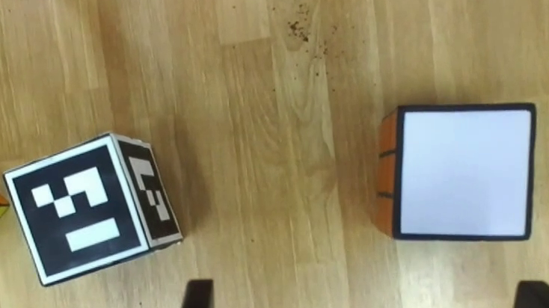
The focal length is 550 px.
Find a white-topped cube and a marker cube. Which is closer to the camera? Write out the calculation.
White-topped cube: at (465, 175), depth ≈ 22.1 cm
Marker cube: at (80, 212), depth ≈ 24.5 cm
Compare the depths: 22.1 < 24.5
Closer: white-topped cube
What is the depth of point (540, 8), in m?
0.268
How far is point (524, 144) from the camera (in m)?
0.214
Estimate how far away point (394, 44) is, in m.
0.276
